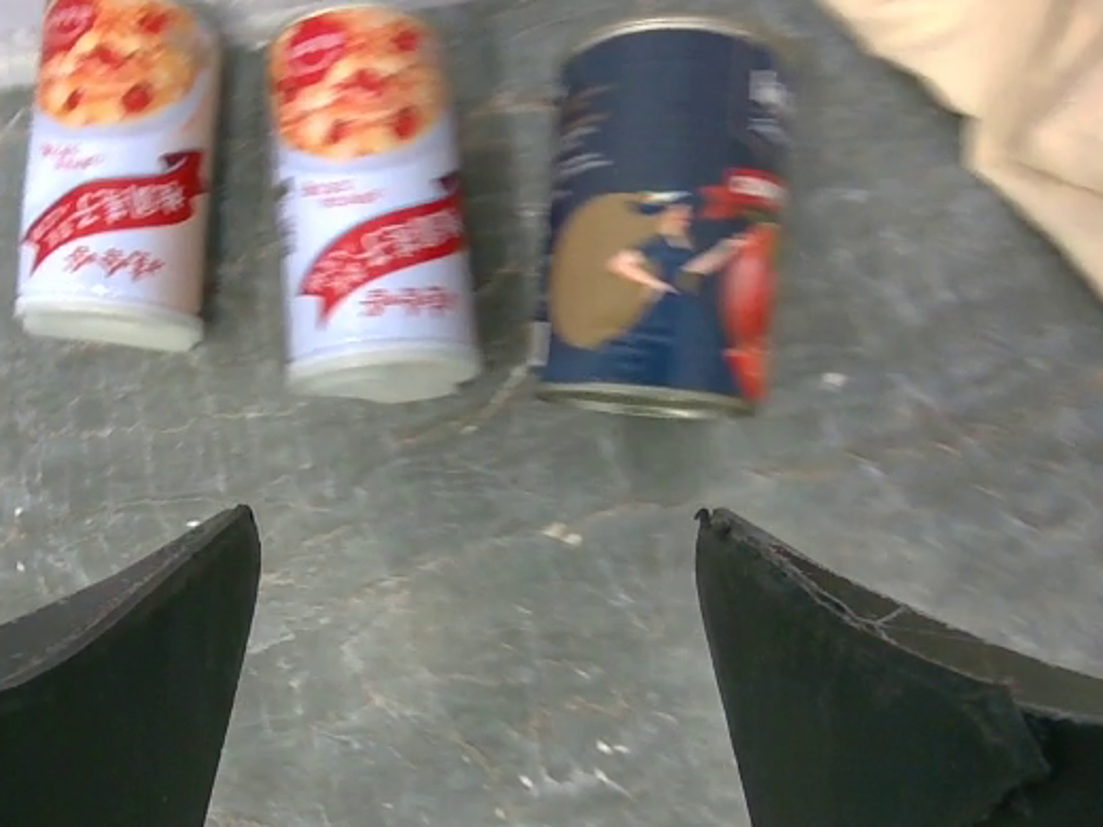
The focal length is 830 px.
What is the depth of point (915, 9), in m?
0.273
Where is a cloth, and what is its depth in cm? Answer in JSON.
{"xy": [1027, 28], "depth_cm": 26.4}
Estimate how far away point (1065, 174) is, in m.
0.259
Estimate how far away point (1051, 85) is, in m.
0.260
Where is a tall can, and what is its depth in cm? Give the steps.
Pixel: (363, 124)
Endpoints: (279, 209), (459, 198)
Size in the image = √((459 − 279)² + (209 − 198)²) = 180 px
True size ≈ 6.0 cm
Distance from the camera = focal length × true size / size in the image = 830 × 6.0 / 180 = 27.7 cm
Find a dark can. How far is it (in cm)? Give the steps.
Pixel: (650, 325)
Endpoints: (552, 204), (778, 227)
Size in the image = √((778 − 552)² + (227 − 204)²) = 227 px
True size ≈ 6.6 cm
Distance from the camera = focal length × true size / size in the image = 830 × 6.6 / 227 = 24.1 cm
